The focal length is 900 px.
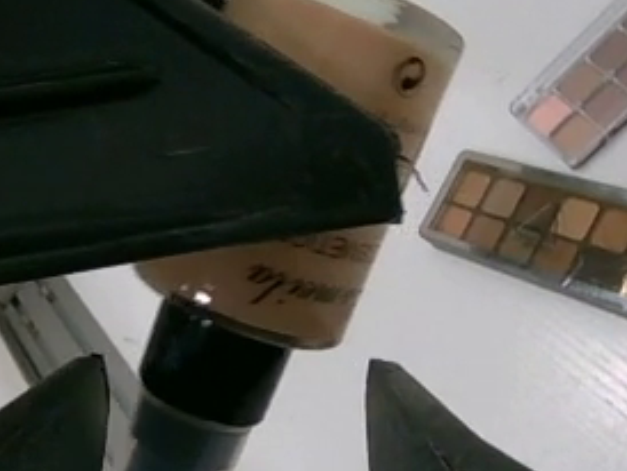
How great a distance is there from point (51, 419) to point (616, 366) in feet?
1.03

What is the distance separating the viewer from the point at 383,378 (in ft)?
0.45

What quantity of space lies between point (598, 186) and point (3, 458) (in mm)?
363

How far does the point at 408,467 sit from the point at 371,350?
36.4 cm

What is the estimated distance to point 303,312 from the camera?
13.4cm

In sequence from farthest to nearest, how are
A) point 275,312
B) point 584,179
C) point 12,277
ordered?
1. point 584,179
2. point 275,312
3. point 12,277

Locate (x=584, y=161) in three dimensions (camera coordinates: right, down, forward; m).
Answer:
(0.128, -0.035, 0.433)

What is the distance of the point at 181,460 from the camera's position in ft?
0.46

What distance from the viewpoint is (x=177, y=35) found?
11.5 cm

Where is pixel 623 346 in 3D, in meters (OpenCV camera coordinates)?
(0.130, 0.047, 0.383)

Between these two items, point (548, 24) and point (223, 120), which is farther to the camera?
point (548, 24)

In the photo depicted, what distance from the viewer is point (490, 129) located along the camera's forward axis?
480 mm

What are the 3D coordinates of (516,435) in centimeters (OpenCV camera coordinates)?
(8.8, 8.8, 39.5)

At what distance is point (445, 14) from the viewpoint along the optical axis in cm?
54.0

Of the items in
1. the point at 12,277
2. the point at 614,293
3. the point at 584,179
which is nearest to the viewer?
the point at 12,277

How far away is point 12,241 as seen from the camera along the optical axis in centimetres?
11.5

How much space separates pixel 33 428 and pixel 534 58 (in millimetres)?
421

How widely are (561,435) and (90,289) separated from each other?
39.0 centimetres

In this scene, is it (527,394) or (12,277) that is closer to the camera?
(12,277)

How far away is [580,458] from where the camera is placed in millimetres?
373

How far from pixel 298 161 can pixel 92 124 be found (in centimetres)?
2.7

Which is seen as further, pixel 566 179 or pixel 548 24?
pixel 548 24

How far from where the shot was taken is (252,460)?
485 millimetres
